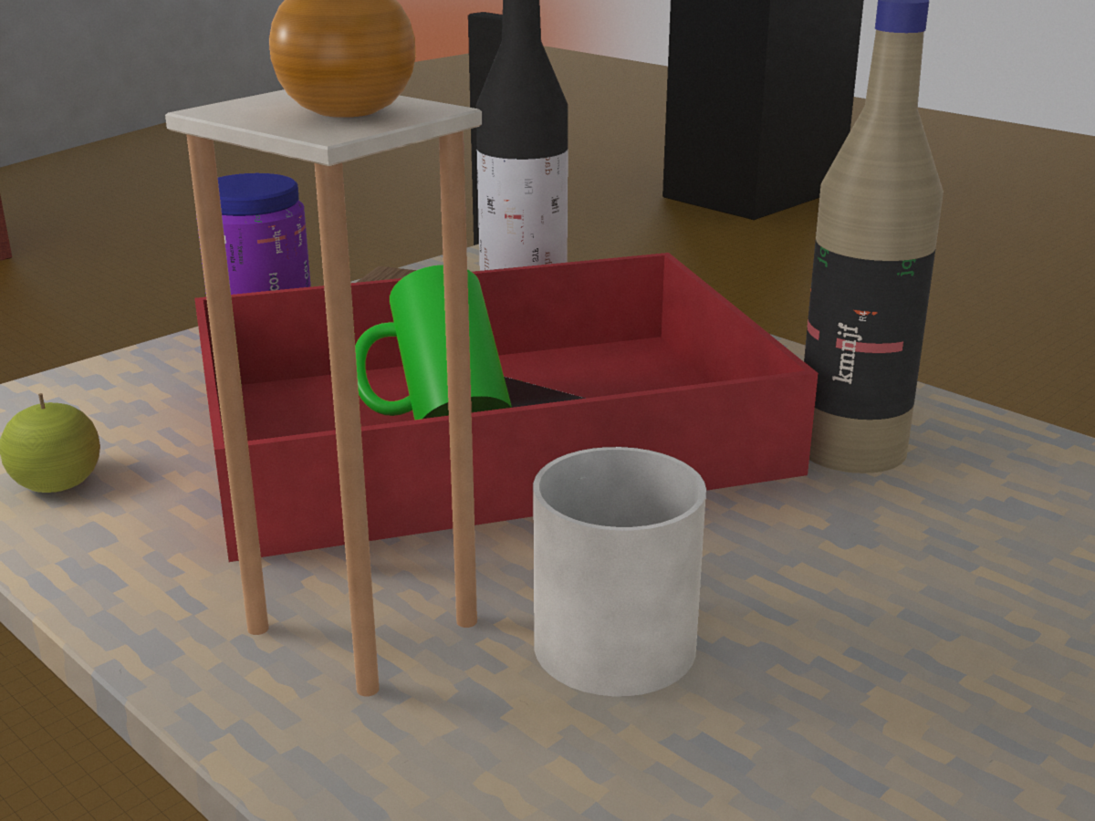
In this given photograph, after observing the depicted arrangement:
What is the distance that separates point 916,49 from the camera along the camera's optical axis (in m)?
0.750

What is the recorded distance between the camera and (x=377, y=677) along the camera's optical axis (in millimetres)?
628

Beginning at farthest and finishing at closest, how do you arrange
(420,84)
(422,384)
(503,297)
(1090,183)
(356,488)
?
1. (420,84)
2. (1090,183)
3. (503,297)
4. (422,384)
5. (356,488)

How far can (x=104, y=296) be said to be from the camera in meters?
3.268

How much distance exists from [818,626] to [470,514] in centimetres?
20.1

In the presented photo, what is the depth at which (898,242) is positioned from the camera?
2.541ft

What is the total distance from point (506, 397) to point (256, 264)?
278mm

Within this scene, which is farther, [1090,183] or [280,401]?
[1090,183]

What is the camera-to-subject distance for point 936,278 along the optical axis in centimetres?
340.2

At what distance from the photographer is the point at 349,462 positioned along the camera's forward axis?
57.2cm

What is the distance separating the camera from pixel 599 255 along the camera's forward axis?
11.739 ft

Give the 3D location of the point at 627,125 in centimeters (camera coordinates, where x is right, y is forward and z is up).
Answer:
(32.6, 510.6, 116.4)

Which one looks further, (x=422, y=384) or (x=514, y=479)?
(x=422, y=384)

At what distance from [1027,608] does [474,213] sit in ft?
7.659

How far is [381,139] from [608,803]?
0.308m

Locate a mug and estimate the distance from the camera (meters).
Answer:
(429, 348), 0.838 meters

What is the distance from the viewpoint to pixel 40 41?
453.1cm

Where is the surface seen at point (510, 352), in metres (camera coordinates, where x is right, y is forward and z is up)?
(-0.030, 1.023, 0.047)
